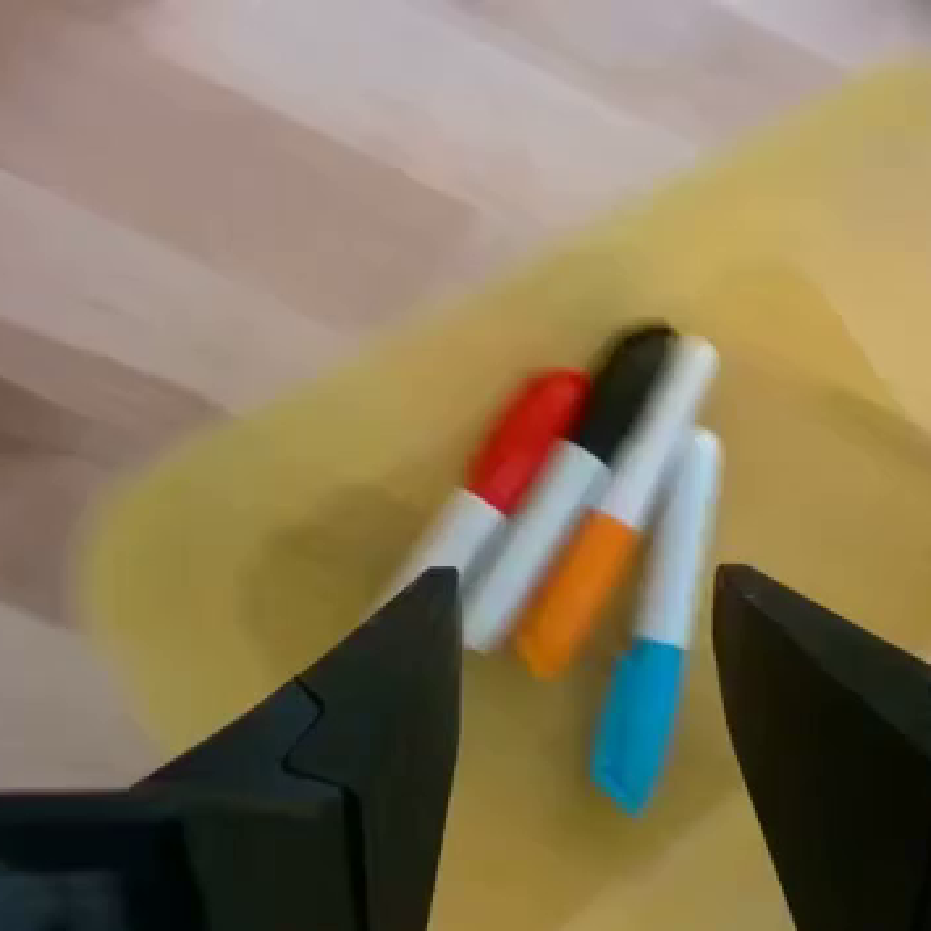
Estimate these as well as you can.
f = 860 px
Please report the distance between the fingertips and the yellow bin at <921, 394>. Use inches. Format: JSON Answer: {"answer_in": 6.0}
